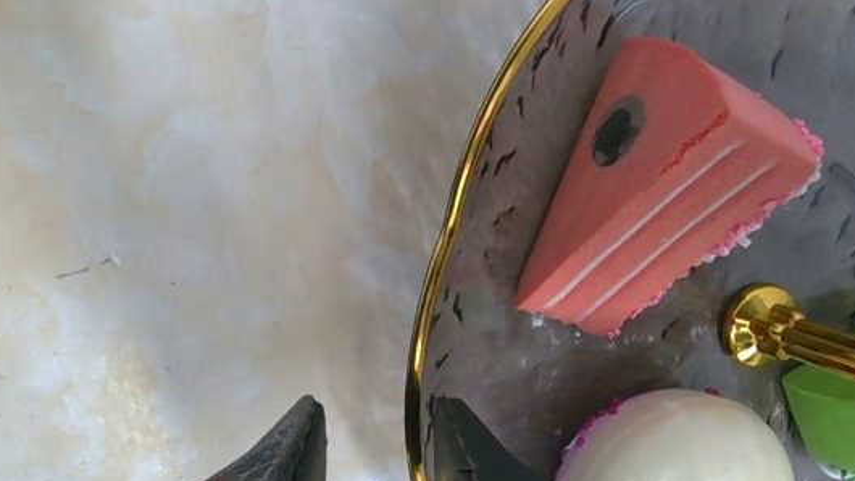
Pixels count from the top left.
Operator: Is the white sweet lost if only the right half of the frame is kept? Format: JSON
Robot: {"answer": "no"}
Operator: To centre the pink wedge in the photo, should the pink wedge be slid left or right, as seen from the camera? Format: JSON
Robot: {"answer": "left"}
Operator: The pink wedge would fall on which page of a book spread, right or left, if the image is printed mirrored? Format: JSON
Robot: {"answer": "left"}
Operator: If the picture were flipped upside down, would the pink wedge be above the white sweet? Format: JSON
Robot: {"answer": "no"}
